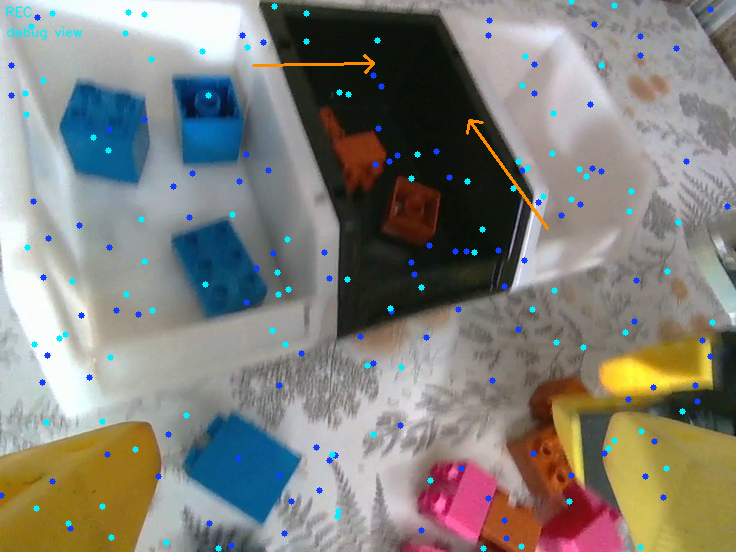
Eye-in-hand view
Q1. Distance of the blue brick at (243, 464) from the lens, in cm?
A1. The depth of the blue brick at (243, 464) is 19.2 cm.

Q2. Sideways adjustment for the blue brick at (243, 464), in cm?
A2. The side offset from the fingertips to the blue brick at (243, 464) works out to 5.8 cm left.

